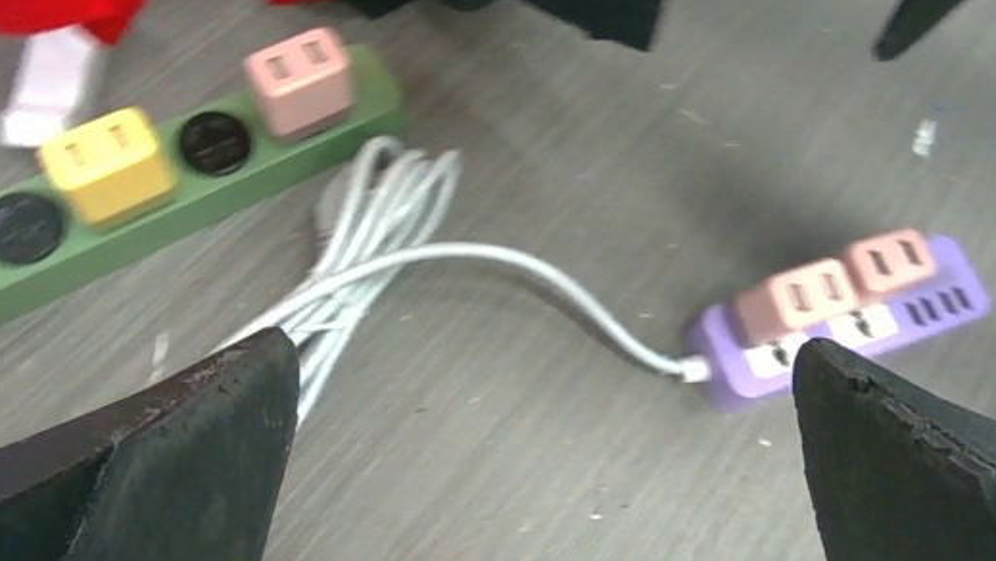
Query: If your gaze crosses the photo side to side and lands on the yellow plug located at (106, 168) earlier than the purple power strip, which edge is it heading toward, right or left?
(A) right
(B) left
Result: (A)
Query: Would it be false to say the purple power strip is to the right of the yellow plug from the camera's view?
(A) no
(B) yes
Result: (A)
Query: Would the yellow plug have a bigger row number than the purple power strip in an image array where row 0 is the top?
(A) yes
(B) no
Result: (B)
